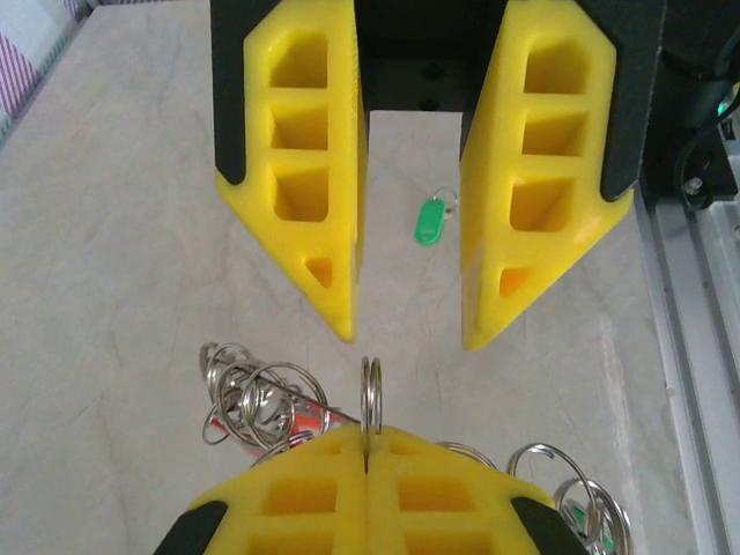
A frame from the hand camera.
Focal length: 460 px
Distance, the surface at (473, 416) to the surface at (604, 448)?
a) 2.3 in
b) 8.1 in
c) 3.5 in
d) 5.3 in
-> c
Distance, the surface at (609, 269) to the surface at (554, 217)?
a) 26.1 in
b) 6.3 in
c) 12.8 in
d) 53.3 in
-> c
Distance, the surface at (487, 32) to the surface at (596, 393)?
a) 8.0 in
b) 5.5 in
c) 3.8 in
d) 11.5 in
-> d
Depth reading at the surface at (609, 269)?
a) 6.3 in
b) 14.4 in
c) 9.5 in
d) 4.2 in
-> b
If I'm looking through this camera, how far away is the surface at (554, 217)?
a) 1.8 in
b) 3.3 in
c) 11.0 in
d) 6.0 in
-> b
